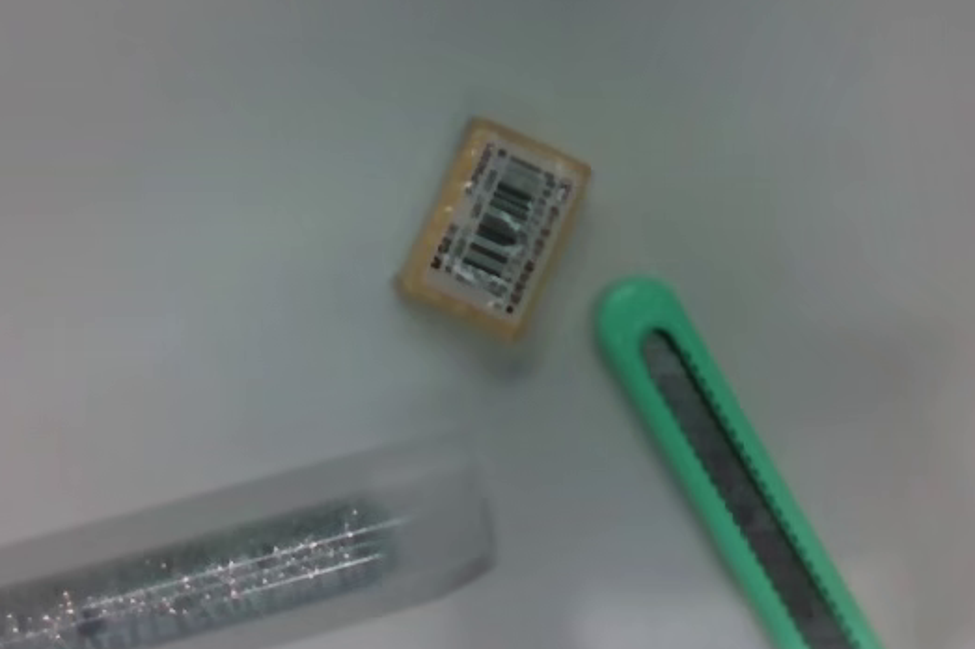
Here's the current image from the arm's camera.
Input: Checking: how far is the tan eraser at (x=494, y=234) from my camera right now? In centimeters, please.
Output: Estimated at 18.1 centimeters.
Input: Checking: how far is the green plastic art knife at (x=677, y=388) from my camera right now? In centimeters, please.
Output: Estimated at 19.0 centimeters.
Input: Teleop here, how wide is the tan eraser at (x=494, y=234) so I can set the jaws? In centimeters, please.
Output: I'd estimate 2.2 centimeters.
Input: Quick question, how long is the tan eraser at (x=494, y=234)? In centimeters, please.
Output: It's about 3.1 centimeters long.
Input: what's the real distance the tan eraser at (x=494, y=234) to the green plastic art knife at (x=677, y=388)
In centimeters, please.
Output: I get 4.1 centimeters.
